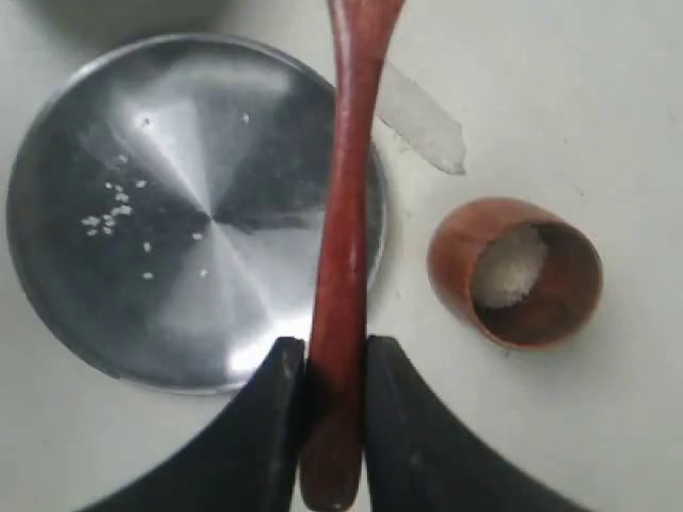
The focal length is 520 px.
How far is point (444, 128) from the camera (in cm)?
30.9
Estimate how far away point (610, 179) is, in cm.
32.6
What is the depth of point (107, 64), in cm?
27.0
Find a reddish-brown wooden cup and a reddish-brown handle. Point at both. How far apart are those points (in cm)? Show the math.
Reddish-brown wooden cup: at (562, 298), depth ≈ 27.2 cm
Reddish-brown handle: at (364, 24), depth ≈ 10.6 cm
Offset across the image ≈ 13.3 cm
Depth offset = 27.2 - 10.6 = 16.6 cm
Total distance = sqrt(offset across the image^2 + depth offset^2) = sqrt(13.3^2 + 16.6^2) = 21.3 cm
